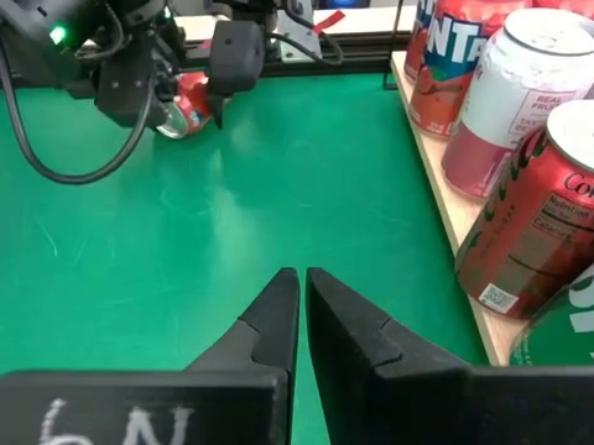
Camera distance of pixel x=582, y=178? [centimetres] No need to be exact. 18
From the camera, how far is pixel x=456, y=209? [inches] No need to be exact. 13
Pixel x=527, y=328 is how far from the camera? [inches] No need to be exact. 9
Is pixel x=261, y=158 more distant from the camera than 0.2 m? yes
